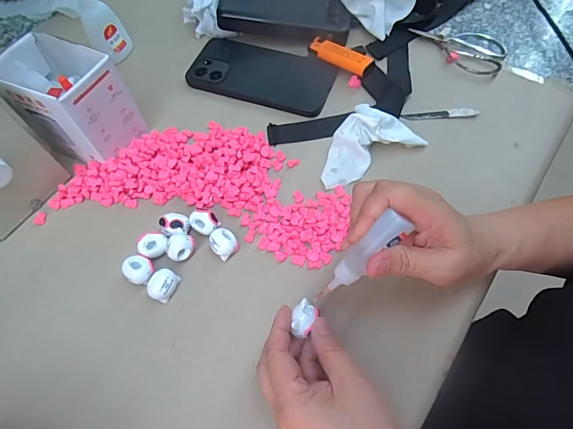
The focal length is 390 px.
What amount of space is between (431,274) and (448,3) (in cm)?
41.3

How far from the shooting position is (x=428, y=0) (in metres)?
0.483

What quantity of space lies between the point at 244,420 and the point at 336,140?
10.30 inches

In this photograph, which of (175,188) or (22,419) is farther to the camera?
(175,188)

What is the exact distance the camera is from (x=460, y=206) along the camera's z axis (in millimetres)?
365

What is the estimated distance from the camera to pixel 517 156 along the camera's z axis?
1.263 feet

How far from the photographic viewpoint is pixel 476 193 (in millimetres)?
368

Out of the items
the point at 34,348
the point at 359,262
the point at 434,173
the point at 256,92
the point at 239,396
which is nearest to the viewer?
the point at 359,262

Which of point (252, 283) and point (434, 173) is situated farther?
point (434, 173)

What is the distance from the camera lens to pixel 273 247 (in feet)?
1.141

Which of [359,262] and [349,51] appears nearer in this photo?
[359,262]

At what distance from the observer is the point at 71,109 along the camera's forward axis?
1.085ft

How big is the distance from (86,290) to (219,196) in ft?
0.470

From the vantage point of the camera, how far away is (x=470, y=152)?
391 millimetres

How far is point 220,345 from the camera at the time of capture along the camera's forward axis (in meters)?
0.314

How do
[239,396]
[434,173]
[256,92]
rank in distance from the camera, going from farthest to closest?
[256,92] > [434,173] > [239,396]

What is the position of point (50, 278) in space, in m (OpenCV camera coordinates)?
(-0.212, 0.057, 0.357)

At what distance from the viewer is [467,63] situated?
436 mm

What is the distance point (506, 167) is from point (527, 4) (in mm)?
271

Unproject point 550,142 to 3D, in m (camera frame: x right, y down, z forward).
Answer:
(0.272, -0.074, 0.386)

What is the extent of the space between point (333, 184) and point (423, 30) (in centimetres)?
24.6

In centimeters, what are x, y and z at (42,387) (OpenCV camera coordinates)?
(-19.0, 13.5, 31.0)
